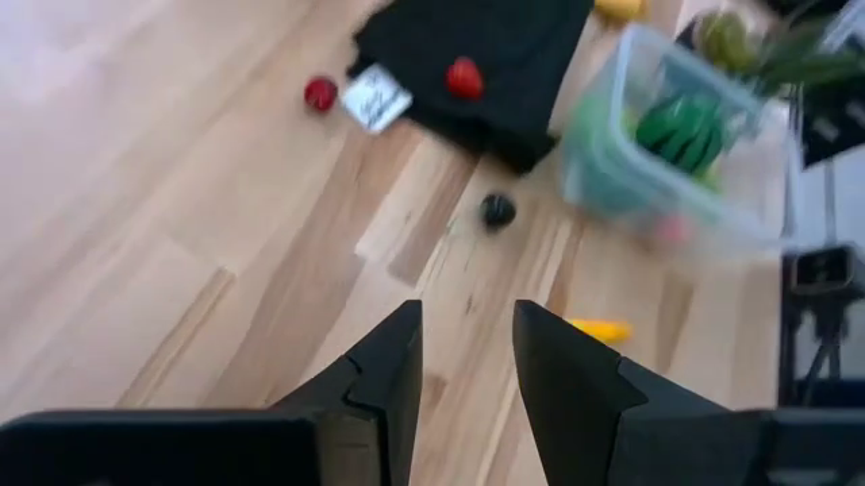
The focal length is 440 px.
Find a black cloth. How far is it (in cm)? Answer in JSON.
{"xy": [503, 61], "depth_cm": 35.3}
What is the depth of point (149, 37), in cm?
26.0
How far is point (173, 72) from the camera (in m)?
0.259
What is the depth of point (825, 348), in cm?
37.4
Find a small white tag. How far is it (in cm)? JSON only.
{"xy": [375, 99], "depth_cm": 30.3}
